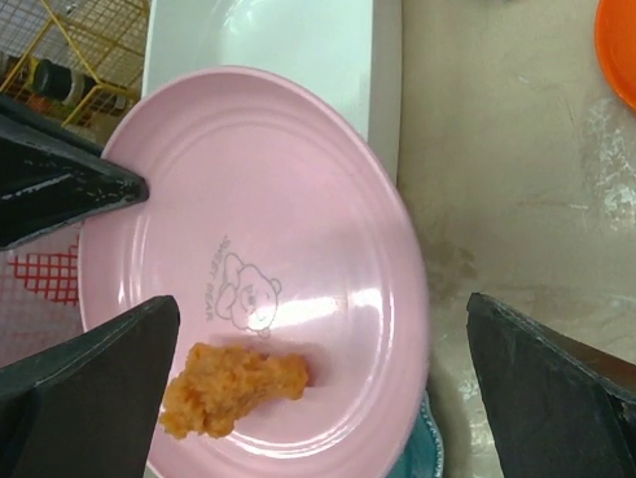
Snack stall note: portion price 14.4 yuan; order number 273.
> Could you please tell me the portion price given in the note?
14.4 yuan
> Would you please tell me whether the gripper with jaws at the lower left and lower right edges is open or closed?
That gripper is open, with its two jaws spread wide apart.
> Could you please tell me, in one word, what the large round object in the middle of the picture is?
Plate
> If I'm looking through this camera, how far away is the plate at 275,224? Use millimetres. Tell me briefly.
Somewhere near 224 millimetres.
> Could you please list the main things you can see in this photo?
There is a pink plate with a bear drawing and a piece of fried food on it, a white tray, a yellow wire basket, part of an orange object, a teal object and black gripper parts.
